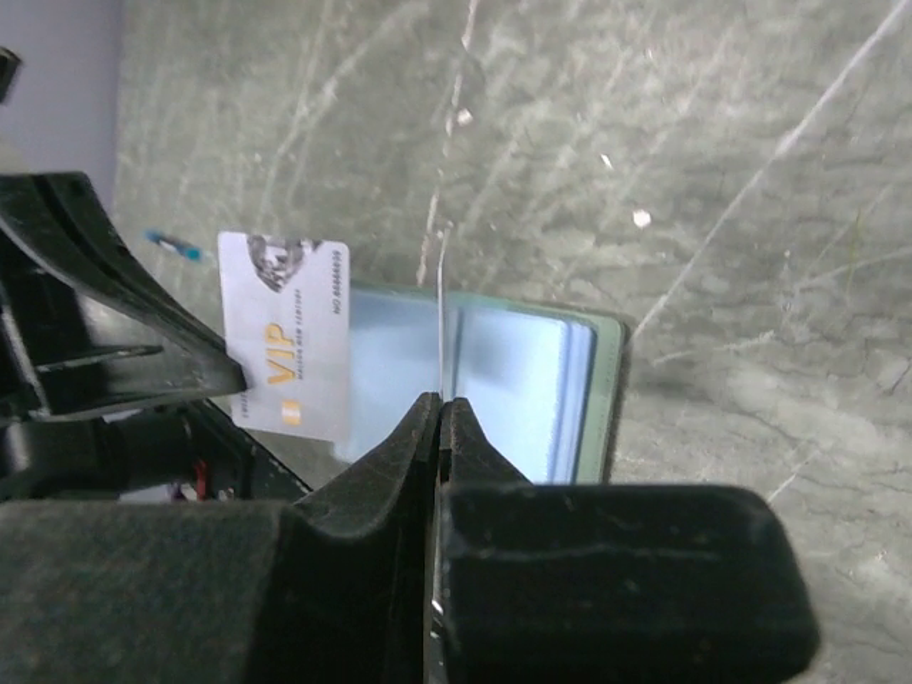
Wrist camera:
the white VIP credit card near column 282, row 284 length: 0.08 m
